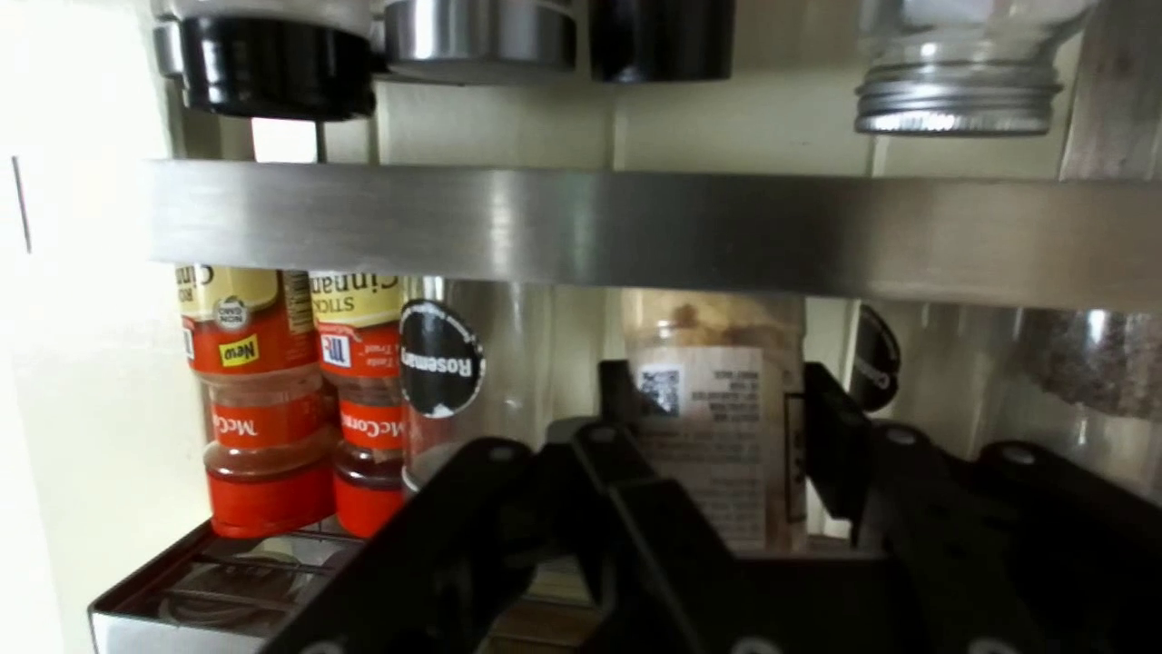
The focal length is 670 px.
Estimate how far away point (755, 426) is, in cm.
14.4
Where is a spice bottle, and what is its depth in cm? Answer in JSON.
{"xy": [712, 341], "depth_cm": 14.4}
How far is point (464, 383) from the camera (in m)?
0.170
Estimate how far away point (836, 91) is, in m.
0.207
